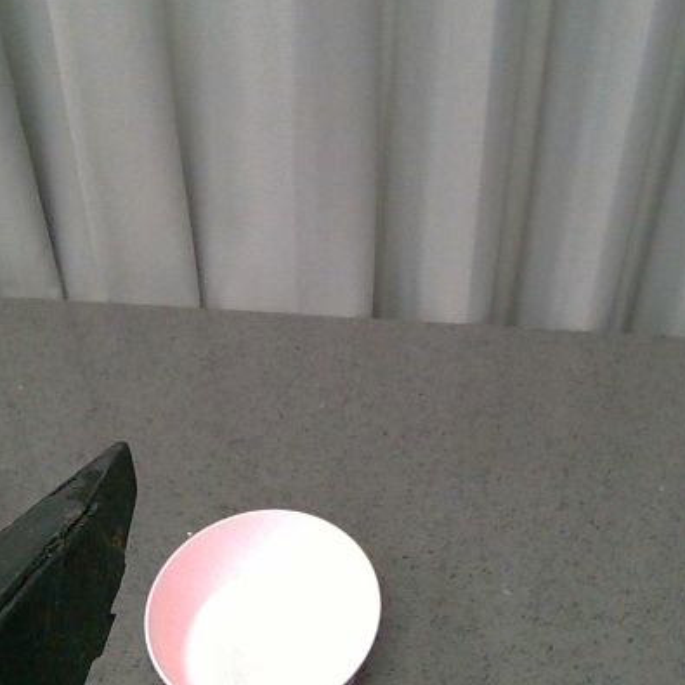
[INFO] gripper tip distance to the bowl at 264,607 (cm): 35.1
